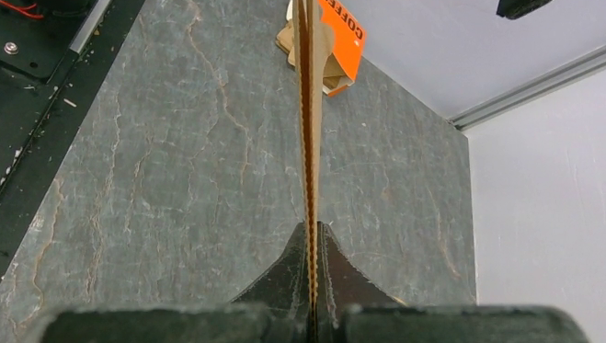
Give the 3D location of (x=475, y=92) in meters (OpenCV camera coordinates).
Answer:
(0.383, -0.175, 0.865)

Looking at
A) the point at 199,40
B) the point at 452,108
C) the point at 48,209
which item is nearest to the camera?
the point at 48,209

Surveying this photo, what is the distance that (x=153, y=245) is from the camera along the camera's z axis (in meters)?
0.408

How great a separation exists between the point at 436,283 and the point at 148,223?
0.489 metres

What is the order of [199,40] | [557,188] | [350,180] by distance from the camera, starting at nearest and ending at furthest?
[199,40] → [350,180] → [557,188]

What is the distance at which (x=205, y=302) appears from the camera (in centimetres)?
42.1

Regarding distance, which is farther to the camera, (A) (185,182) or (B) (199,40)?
(B) (199,40)

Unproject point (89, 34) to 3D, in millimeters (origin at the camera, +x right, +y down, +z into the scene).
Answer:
(-231, -148, 442)

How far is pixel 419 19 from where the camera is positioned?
0.734 metres

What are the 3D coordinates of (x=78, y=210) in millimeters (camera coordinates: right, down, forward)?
(-210, 37, 378)

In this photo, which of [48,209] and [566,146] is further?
[566,146]

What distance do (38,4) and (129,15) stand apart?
0.325 feet

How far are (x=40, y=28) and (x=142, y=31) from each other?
0.351 feet

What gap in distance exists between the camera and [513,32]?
0.722m

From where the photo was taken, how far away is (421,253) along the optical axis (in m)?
0.670

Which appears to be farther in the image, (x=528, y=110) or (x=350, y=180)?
(x=528, y=110)

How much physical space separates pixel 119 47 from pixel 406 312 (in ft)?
1.644

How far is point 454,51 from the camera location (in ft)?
2.567

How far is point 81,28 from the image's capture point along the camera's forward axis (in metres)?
0.437

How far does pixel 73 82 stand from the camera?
0.418m

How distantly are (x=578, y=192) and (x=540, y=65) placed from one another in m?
0.270

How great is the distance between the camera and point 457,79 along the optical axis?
843mm

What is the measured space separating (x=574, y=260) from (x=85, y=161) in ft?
2.369
